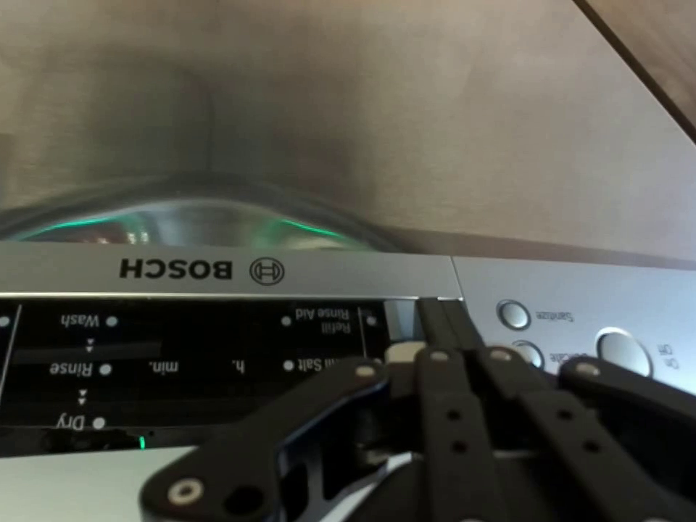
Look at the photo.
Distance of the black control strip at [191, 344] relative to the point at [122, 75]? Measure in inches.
About 6.2 inches
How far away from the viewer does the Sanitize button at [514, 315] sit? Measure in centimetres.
About 19.4 centimetres
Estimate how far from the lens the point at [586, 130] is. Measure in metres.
About 0.312 metres
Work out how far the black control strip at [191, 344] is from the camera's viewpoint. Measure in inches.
About 6.3 inches
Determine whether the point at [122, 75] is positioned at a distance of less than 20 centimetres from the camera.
No
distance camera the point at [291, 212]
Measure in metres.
About 0.219 metres
